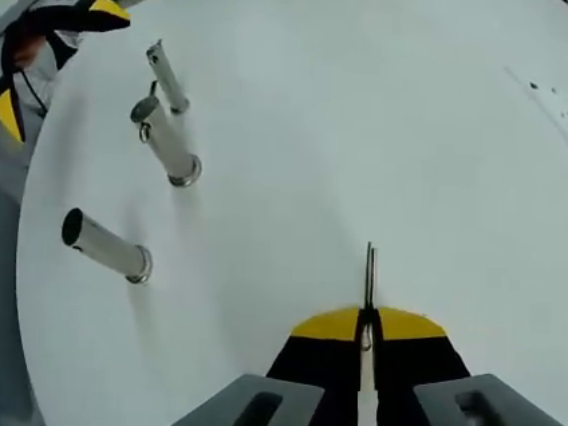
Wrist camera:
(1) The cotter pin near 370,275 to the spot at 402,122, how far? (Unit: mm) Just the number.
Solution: 117
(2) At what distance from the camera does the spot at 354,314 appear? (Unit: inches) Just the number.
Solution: 4.2
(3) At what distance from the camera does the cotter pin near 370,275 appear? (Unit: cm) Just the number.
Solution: 14.8
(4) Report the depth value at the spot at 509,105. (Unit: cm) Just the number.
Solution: 18.4
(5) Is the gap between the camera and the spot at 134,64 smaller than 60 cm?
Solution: Yes.
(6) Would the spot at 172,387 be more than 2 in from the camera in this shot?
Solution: Yes.
